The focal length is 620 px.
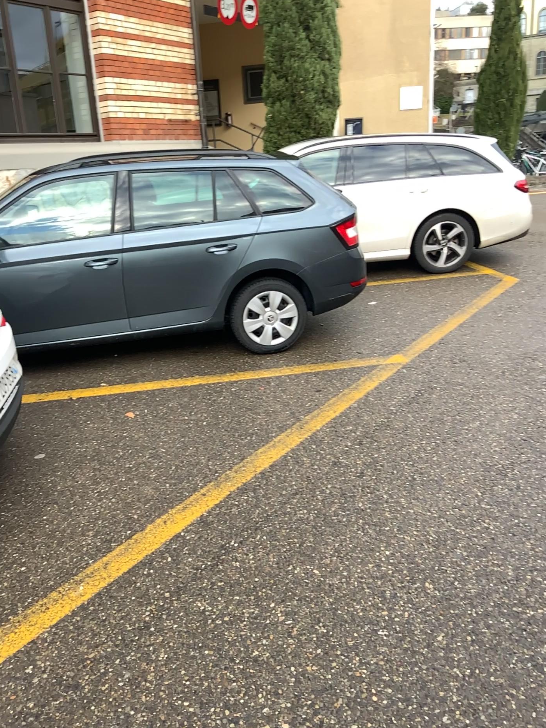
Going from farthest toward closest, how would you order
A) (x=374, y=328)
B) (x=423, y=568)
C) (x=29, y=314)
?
(x=374, y=328) > (x=29, y=314) > (x=423, y=568)

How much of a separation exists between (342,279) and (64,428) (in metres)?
2.35

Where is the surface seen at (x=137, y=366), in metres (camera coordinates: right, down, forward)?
(-0.99, 0.02, 4.54)

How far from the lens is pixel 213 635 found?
82.0 inches

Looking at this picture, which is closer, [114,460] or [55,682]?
[55,682]

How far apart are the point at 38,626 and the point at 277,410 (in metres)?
1.92

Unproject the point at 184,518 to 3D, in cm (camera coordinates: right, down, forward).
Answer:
(-38, 67, 269)

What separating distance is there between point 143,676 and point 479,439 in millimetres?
2113

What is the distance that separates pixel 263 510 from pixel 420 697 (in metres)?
1.11

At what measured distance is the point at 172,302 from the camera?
14.6 ft

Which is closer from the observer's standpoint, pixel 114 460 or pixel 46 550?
pixel 46 550

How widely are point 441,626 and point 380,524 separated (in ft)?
1.98

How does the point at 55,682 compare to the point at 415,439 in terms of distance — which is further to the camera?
the point at 415,439

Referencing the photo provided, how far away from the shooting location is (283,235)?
449cm

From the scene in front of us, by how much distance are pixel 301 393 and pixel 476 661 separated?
2225 millimetres

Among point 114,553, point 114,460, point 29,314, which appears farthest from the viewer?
point 29,314

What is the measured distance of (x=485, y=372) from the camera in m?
4.13

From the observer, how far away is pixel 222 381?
4203mm

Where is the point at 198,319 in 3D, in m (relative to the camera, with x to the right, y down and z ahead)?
(-0.54, -0.32, 4.52)

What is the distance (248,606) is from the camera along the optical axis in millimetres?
2212

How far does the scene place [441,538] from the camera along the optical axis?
2527mm

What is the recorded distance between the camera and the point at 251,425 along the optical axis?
3589mm

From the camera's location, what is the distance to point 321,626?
2107 millimetres
